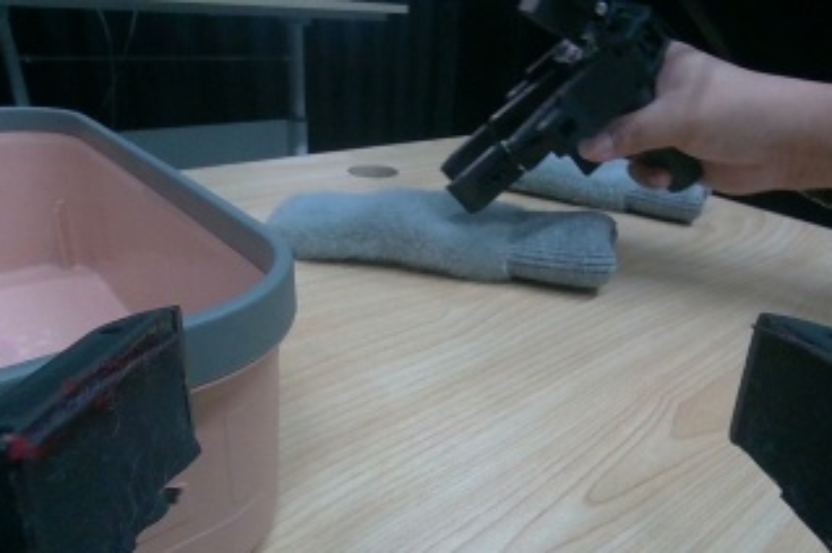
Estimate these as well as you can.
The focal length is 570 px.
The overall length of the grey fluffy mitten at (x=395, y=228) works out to 22 centimeters.
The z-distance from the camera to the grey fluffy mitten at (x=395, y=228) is 35 centimeters.
